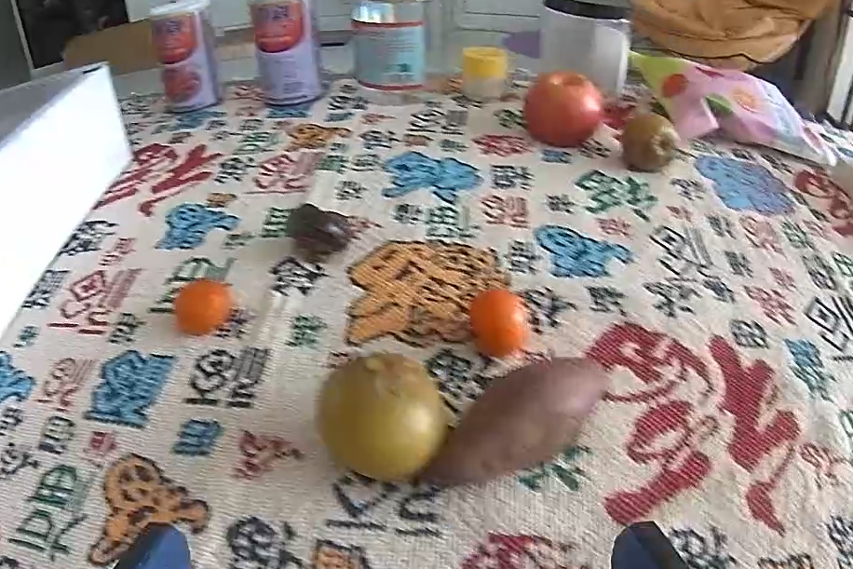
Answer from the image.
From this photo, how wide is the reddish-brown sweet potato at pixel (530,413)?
About 3.7 cm across.
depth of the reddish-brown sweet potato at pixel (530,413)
Its depth is about 22.0 cm.
